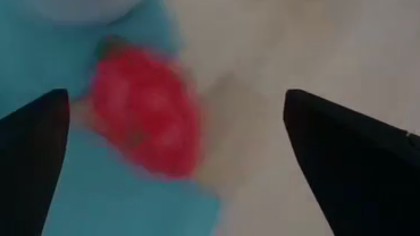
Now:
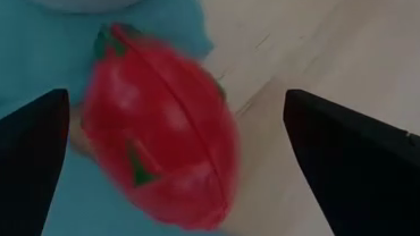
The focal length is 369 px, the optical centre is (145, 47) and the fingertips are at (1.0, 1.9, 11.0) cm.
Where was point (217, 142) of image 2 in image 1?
[188, 120]
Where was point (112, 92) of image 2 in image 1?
[109, 88]
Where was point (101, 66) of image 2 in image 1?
[99, 69]
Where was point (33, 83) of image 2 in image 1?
[46, 81]
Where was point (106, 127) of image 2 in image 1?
[106, 113]
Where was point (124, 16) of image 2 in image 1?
[114, 29]
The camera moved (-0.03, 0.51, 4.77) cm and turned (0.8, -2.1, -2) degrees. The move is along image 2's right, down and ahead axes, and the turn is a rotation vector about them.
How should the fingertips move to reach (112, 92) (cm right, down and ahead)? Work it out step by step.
Same point in image 1: (109, 88)
Lens distortion: small, but there's too little parallax to triangulate reliably
Estimated depth ≈ 10.9 cm
Right of the camera = (x − centre x) × depth ÷ focal length = (112 − 145) × 10.9 ÷ 369 = -1.0 cm
Down from the camera = (y − centre y) × depth ÷ focal length = (92 − 47) × 10.9 ÷ 369 = 1.3 cm
From the fingertips = (right, down, depth) − fingertips = (-1.0, 1.3, 10.9) − (1.0, 1.9, 11.0) = (-2.0, -0.6, -0.1) cm
Between the fingers? yes
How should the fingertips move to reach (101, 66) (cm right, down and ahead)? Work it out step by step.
Same point in image 1: (99, 69)
Lens distortion: small, but there's too little parallax to triangulate reliably
Estimated depth ≈ 11.5 cm
Right of the camera = (x − centre x) × depth ÷ focal length = (101 − 145) × 11.5 ÷ 369 = -1.4 cm
Down from the camera = (y − centre y) × depth ÷ focal length = (66 − 47) × 11.5 ÷ 369 = 0.6 cm
From the fingertips = (right, down, depth) − fingertips = (-1.4, 0.6, 11.5) − (1.0, 1.9, 11.0) = (-2.4, -1.3, 0.5) cm
Between the fingers? maybe
